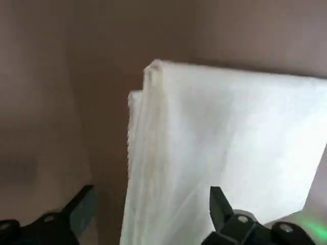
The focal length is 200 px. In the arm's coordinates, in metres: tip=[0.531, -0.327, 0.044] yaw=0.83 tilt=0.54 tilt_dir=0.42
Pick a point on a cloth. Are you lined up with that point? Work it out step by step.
Cloth: pixel (204, 153)
Where the gripper would land: (137, 167)
Offset right in the image ≈ 0.074 m
Offset up in the image ≈ -0.001 m
Image right, in the arm's axes = (cos(yaw), sin(yaw)) = (cos(0.83), sin(0.83)) = (0.675, 0.738)
Image up, in the arm's axes = (-sin(yaw), cos(yaw)) = (-0.738, 0.675)
Move = offset right × image right + offset up × image up = 0.074 × (0.675, 0.738) + (-0.001) × (-0.738, 0.675) = (0.051, 0.054) m
New position = tip + move = (0.531, -0.327) + (0.051, 0.054) = (0.582, -0.273) m
Length of the move = √(0.051² + 0.054²) = 0.074 m
Lined up (within 0.02 m)? 0.074 ≥ 0.02, so no
